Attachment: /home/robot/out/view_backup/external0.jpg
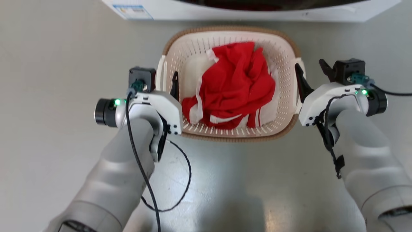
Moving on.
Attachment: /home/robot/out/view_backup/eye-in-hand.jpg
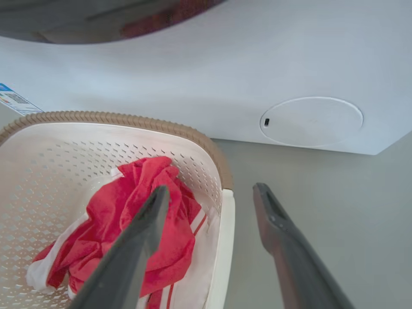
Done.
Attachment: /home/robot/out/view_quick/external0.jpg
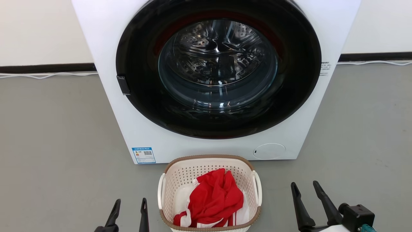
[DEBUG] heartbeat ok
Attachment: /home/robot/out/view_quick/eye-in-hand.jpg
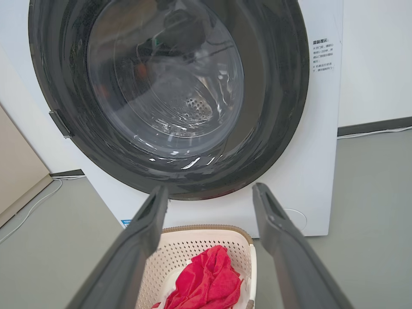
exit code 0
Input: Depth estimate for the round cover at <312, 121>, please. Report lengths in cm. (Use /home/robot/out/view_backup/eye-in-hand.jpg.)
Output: 23.0 cm
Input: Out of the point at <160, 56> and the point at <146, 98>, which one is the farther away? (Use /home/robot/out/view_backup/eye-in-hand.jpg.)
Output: The point at <146, 98>
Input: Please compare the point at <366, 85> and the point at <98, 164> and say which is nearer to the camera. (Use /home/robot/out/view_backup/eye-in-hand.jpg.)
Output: The point at <366, 85>
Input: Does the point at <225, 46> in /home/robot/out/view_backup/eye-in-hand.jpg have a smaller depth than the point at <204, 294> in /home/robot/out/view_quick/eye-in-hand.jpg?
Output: Yes
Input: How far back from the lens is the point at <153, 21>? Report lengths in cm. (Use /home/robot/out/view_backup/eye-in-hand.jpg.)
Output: 11.7 cm
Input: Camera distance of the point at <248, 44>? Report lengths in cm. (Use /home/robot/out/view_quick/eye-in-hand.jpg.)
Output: 29.4 cm
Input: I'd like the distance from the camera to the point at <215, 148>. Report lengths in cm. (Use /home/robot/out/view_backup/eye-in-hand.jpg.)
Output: 18.2 cm
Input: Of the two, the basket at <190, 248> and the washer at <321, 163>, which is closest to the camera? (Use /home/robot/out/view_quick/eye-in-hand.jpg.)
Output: The washer
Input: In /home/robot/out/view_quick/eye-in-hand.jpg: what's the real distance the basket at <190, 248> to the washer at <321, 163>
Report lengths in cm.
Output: 37.1 cm
